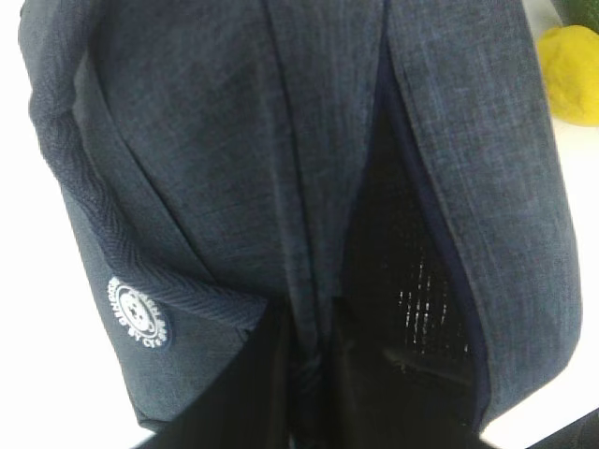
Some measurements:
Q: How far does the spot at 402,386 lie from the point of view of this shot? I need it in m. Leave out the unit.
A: 0.079
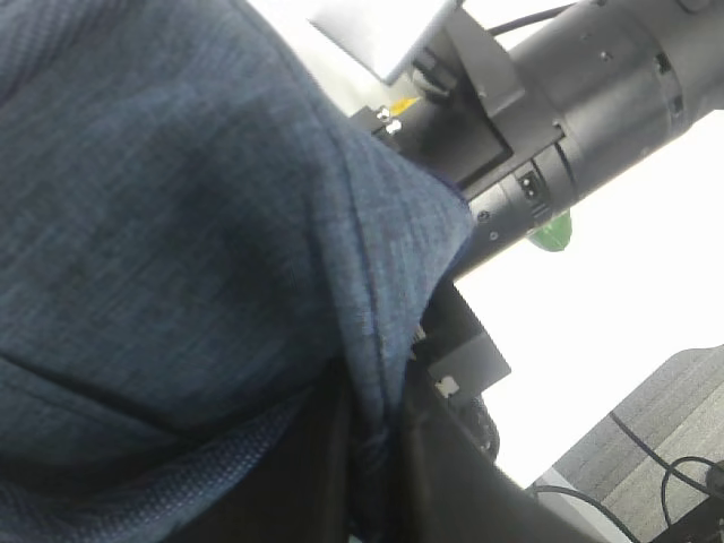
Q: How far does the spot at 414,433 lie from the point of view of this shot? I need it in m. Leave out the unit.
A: 0.088
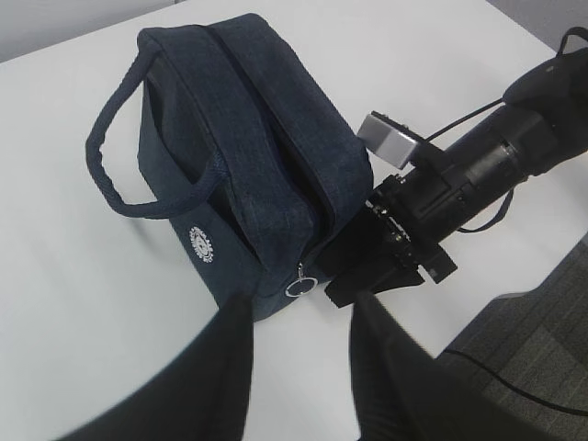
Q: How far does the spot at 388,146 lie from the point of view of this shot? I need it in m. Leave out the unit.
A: 0.322
